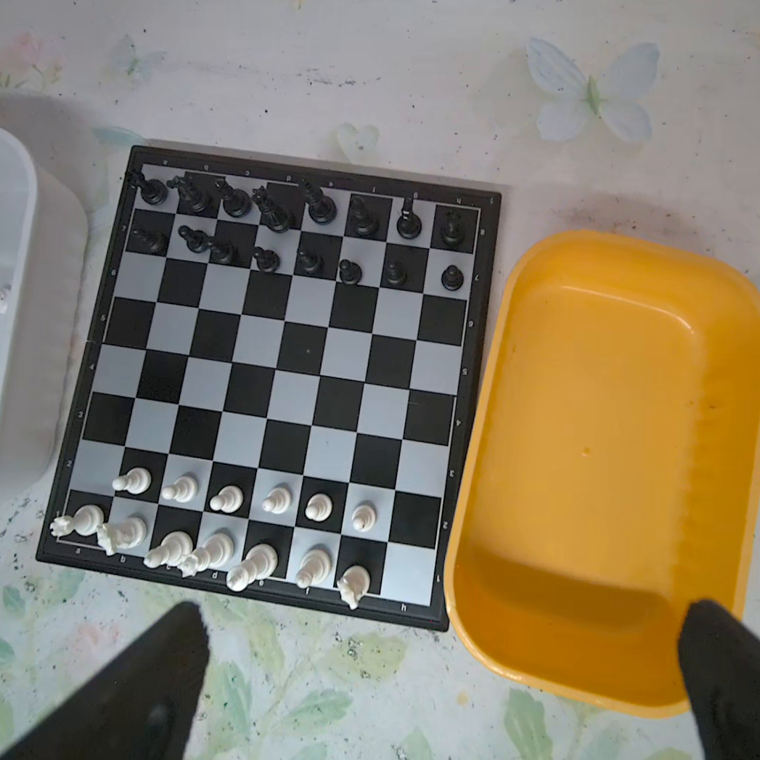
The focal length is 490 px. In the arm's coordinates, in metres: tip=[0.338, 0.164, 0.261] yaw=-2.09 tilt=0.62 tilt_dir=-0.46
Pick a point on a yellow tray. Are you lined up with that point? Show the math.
Yellow tray: at (612, 463)
Going straight down, the gripper lands at: (455, 485)
Offset right in the image ≈ 0.110 m
Offset up in the image ≈ 0.012 m
Image right, in the arm's axes = (cos(yaw), sin(yaw)) = (cos(-2.09), sin(-2.09)) = (-0.496, -0.868)
Image up, in the arm's axes = (-sin(yaw), cos(yaw)) = (0.868, -0.496)
Move = offset right × image right + offset up × image up = 0.110 × (-0.496, -0.868) + 0.012 × (0.868, -0.496) = (-0.044, -0.101) m
New position = tip + move = (0.338, 0.164) + (-0.044, -0.101) = (0.294, 0.063) m
Length of the move = √((-0.044)² + (-0.101)²) = 0.110 m
Lined up (within 0.02 m)? 0.110 ≥ 0.02, so no
